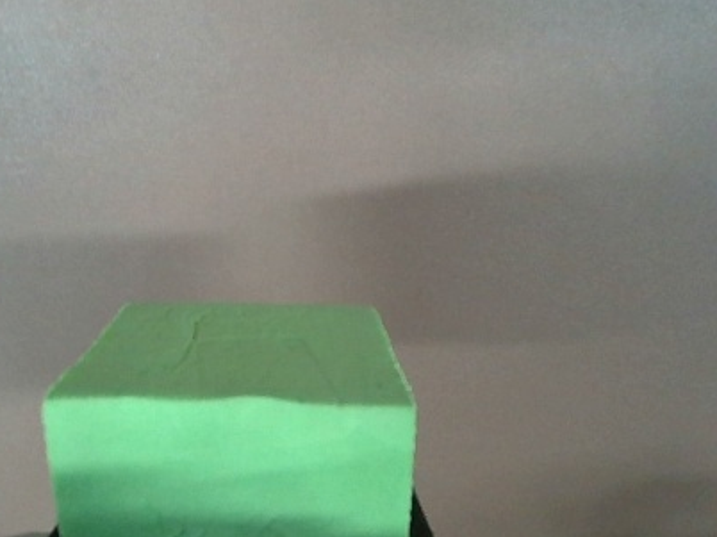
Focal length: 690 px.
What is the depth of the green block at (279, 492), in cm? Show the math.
Actual size ≈ 5.8 cm
Edge pixels: (56, 492), (411, 492)
Size in pixels = 411 - 56 = 355 px
Depth = focal length × actual size / size in pixels = 690 × 5.8 / 355 = 11.3 cm
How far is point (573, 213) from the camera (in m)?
0.264
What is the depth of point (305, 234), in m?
0.269
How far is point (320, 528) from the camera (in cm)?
11.2
